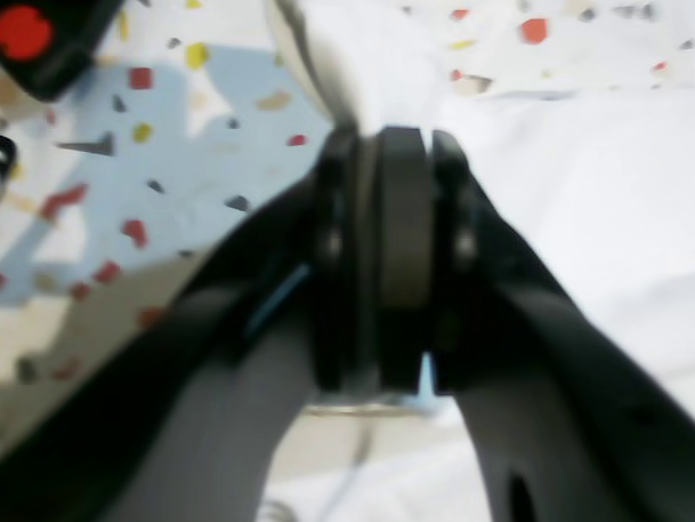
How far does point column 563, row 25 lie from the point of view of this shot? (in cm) 26.1 cm.
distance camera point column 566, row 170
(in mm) 255 mm.
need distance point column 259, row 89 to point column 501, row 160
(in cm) 10.7 cm.
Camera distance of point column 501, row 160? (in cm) 25.6 cm.
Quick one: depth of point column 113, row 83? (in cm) 26.4 cm.
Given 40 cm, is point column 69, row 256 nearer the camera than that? Yes.
